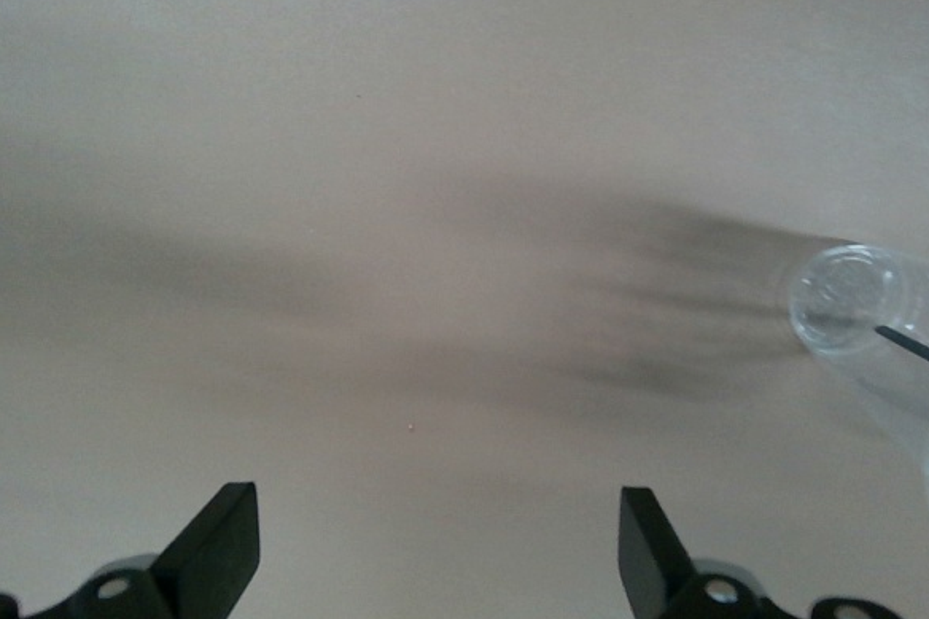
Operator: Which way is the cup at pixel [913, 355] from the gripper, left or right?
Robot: right
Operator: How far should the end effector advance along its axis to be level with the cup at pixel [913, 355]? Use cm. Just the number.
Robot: 17.4
